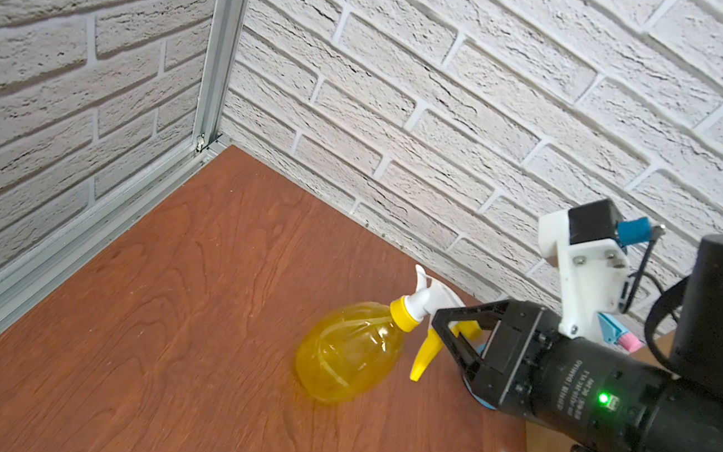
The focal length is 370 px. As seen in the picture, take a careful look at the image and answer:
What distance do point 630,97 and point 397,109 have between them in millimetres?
293

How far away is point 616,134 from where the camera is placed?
545 mm

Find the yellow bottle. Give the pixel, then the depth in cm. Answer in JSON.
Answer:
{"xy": [346, 352], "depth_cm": 36.6}

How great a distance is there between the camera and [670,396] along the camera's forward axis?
0.646ft

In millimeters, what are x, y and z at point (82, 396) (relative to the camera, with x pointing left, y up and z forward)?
(246, -140, 298)

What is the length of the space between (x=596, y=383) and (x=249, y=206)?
1.506 ft

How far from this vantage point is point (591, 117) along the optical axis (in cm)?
54.1

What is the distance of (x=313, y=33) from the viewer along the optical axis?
57.0 centimetres

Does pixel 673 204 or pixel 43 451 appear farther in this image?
pixel 673 204

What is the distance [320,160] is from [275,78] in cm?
14.1

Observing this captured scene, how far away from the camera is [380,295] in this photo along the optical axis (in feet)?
1.810

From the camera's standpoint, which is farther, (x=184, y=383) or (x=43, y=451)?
(x=184, y=383)

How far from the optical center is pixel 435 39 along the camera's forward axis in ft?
1.765

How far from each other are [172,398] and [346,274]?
280mm

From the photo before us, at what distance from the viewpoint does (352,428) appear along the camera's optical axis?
15.63 inches

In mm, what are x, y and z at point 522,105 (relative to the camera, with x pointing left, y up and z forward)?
(-217, 151, 554)

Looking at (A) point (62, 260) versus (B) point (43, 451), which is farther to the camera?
(A) point (62, 260)

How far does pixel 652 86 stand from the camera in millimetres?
509
